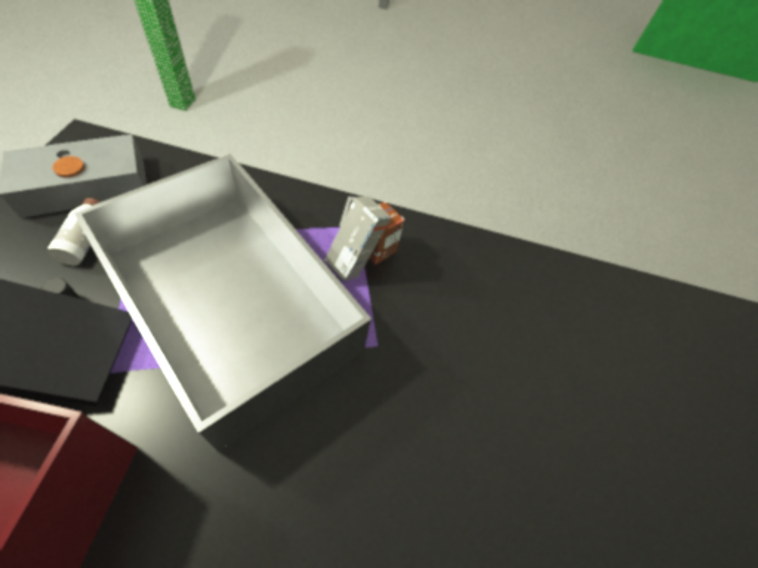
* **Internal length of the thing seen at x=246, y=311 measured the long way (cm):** 35.5
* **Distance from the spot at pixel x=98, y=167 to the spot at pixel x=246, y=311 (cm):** 35.5
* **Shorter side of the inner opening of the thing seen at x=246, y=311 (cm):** 22.1
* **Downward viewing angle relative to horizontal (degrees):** 56
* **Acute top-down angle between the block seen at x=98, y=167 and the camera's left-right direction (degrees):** 21
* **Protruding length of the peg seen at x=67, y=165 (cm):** 0.7
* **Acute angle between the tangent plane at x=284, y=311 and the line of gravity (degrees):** 90
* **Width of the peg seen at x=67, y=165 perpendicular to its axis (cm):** 4.3
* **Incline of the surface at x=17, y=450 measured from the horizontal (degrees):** 0
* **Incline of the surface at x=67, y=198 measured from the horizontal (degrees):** 90
